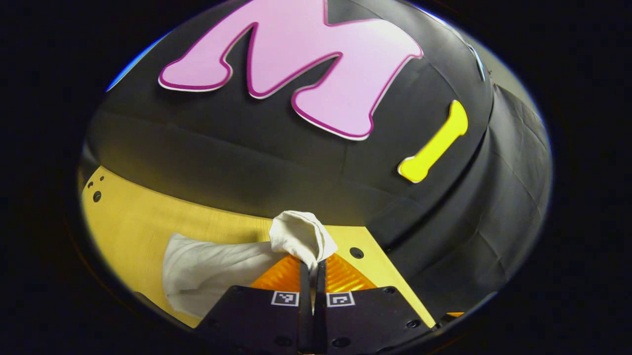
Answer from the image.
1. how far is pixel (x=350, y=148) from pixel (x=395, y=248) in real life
0.702 metres
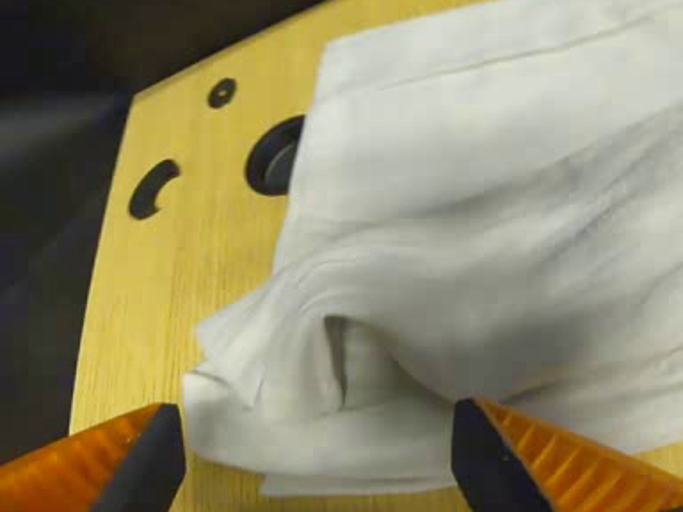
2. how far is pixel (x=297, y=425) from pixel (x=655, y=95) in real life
0.205 metres
